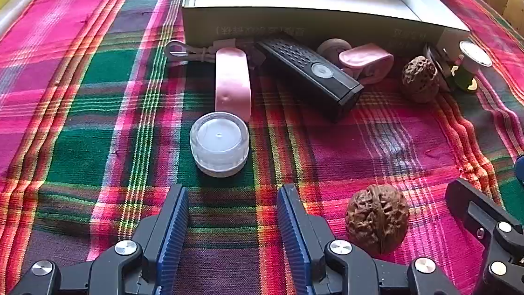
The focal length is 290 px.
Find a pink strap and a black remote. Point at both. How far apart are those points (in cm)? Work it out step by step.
Pink strap: pixel (234, 81), depth: about 14.6 cm
Black remote: pixel (311, 75), depth: about 15.0 cm
Gap in the image plane: about 4.2 cm
Depth gap = 15.0 - 14.6 = 0.4 cm
Distance = sqrt(gap in the image plane^2 + depth gap^2) = sqrt(4.2^2 + 0.4^2) = 4.2 cm
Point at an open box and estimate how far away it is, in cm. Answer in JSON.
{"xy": [302, 23], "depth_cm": 17.9}
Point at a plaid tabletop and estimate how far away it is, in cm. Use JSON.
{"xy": [69, 129], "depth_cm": 15.2}
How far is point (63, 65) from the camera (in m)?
0.19
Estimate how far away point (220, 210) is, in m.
0.12
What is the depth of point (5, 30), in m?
0.24
